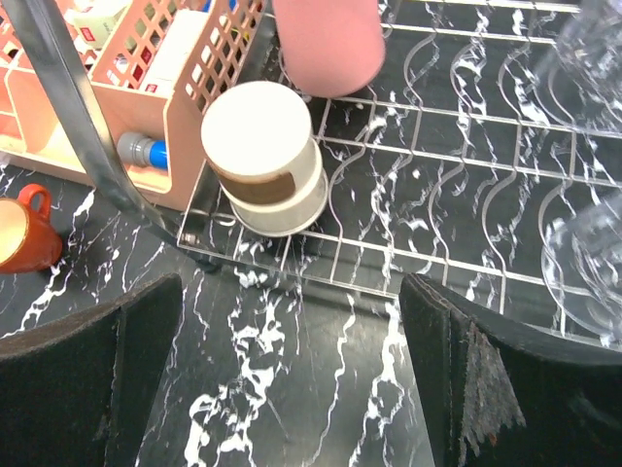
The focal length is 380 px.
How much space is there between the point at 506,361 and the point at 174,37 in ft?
1.370

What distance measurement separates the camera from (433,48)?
38.2cm

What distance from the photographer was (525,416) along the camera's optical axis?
0.223 feet

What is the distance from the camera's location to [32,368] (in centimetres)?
6.6

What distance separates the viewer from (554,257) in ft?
0.946

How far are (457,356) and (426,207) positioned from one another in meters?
0.247

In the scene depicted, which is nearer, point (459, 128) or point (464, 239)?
point (464, 239)

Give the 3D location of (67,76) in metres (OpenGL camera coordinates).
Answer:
(-0.107, 0.070, -0.165)

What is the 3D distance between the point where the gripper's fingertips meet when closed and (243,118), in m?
0.116

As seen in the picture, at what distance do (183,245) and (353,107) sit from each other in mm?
214

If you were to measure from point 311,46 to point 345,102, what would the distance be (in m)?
0.100

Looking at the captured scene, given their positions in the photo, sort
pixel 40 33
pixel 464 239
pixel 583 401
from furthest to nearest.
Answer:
pixel 464 239, pixel 40 33, pixel 583 401

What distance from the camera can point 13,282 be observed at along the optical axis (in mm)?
363

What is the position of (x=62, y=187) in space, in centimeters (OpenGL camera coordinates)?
(-25.7, 5.1, -39.0)

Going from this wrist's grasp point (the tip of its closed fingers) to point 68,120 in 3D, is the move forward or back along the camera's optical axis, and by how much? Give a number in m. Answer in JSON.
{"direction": "forward", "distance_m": 0.031}

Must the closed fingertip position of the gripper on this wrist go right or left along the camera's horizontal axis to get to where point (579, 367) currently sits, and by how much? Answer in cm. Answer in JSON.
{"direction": "right", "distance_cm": 4.7}

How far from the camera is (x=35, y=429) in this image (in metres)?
0.067

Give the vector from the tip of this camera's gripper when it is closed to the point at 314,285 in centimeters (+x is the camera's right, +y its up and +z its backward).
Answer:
(1.0, -2.4, -17.2)

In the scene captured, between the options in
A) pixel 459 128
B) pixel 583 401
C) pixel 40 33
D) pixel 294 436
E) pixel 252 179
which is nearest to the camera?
pixel 583 401

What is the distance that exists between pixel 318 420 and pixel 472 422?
0.223 m

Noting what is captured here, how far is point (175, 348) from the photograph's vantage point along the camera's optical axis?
0.320m

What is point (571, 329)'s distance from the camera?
28.3 centimetres

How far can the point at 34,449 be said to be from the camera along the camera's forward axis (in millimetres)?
69

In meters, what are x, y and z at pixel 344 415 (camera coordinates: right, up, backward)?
(0.025, -0.134, -0.286)

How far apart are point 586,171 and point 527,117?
6.9cm

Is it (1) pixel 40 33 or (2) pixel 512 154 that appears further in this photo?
(2) pixel 512 154

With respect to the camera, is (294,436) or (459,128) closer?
(294,436)
